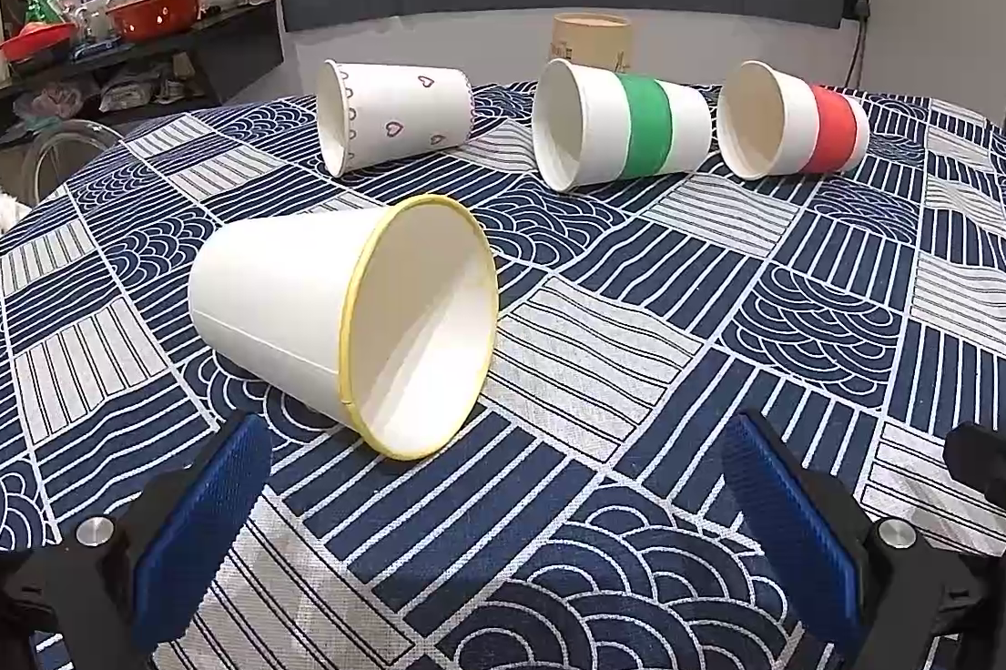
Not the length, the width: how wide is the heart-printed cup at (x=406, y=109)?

5.8 cm

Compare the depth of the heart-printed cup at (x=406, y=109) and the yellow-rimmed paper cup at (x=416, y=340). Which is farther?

the heart-printed cup

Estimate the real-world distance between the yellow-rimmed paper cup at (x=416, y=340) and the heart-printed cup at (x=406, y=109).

18.9 cm

